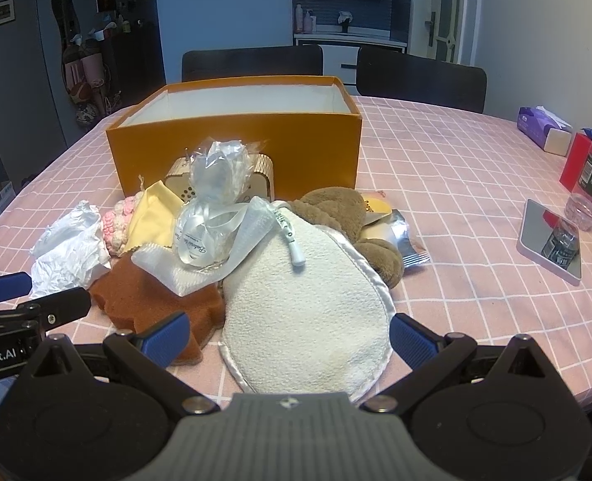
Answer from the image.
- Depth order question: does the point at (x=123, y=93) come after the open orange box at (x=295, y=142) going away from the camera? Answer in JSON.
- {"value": true}
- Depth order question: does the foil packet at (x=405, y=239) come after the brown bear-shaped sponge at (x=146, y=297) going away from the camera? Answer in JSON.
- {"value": true}
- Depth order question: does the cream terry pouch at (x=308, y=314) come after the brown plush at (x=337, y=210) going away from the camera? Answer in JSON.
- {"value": false}
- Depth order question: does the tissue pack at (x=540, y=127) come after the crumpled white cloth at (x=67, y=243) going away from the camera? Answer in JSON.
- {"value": true}
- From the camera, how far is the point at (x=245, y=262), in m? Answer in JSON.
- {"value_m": 0.229}
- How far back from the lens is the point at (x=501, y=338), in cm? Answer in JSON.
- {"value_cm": 22.6}
